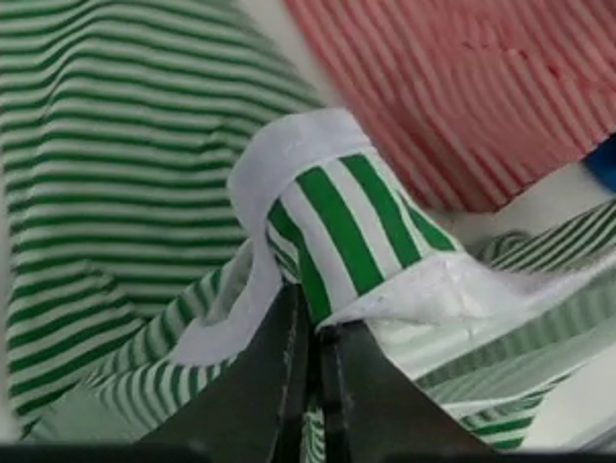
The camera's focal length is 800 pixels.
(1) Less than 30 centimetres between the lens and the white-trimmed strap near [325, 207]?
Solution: yes
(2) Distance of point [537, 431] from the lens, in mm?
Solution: 88 millimetres
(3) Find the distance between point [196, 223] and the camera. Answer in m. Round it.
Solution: 0.38 metres
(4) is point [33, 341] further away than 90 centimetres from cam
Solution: no
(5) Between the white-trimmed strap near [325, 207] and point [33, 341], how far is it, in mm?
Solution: 261 millimetres
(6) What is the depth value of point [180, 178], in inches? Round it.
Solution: 15 inches
